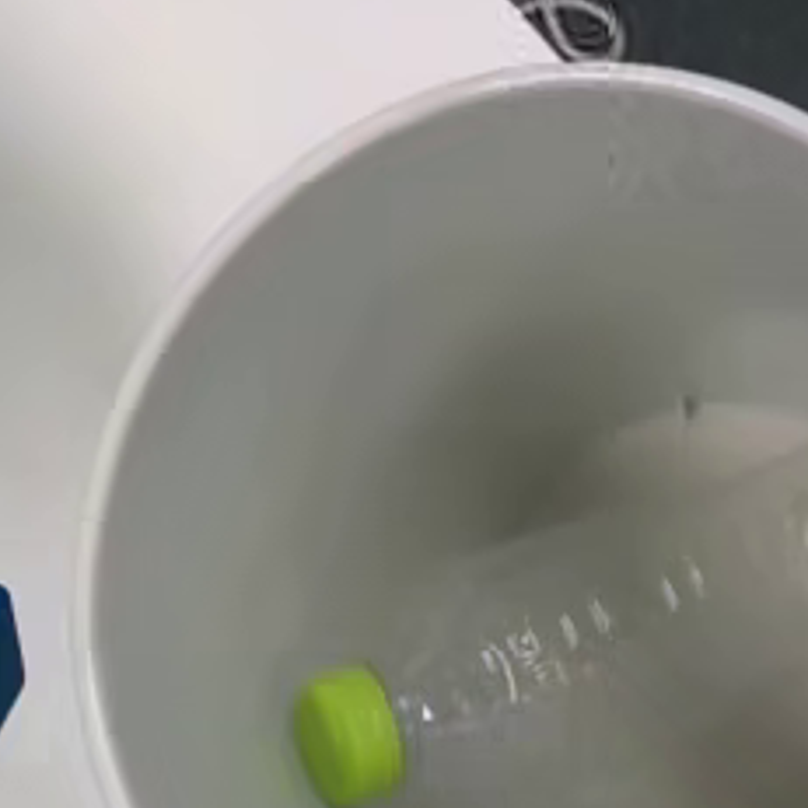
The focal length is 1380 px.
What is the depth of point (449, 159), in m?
0.327
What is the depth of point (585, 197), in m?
0.350
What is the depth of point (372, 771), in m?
0.325
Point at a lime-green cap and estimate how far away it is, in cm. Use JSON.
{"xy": [351, 743], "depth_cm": 32.4}
